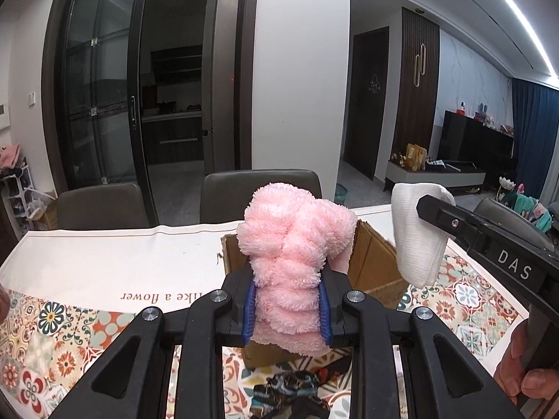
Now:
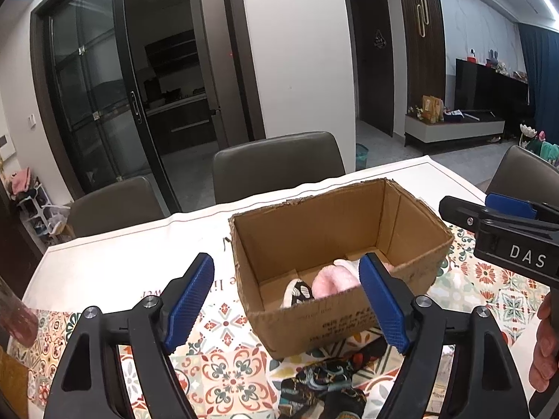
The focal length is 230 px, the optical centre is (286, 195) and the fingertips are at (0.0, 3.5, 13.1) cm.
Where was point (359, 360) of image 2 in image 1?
[324, 374]
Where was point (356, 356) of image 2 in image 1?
[321, 371]
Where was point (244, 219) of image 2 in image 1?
[233, 241]
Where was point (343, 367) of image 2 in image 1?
[311, 377]
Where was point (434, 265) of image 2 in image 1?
[395, 296]
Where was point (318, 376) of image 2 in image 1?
[289, 383]
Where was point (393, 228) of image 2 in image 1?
[362, 262]
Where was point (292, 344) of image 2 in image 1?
[265, 354]
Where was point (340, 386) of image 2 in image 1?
[307, 392]
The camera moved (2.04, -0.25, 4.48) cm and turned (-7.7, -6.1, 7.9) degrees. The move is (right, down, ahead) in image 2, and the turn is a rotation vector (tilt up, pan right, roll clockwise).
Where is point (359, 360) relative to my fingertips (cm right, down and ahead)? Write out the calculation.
Same point in image 1: (324, 374)
Lens distortion: too large to triangulate
Estimated depth ≈ 22.3 cm
Right of the camera ≈ 9.2 cm
Down from the camera ≈ 20.8 cm
From the fingertips = (right, down, depth) - fingertips = (9.2, 20.8, 22.3) - (0.0, 3.5, 13.1) = (9.2, 17.3, 9.2) cm
Would the fingertips close on that exact spot? no
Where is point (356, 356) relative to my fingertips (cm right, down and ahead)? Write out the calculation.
Same point in image 1: (321, 371)
Lens distortion: too large to triangulate
Estimated depth ≈ 22.8 cm
Right of the camera ≈ 8.8 cm
Down from the camera ≈ 20.4 cm
From the fingertips = (right, down, depth) - fingertips = (8.8, 20.4, 22.8) - (0.0, 3.5, 13.1) = (8.8, 16.9, 9.7) cm
Would the fingertips close on that exact spot? no
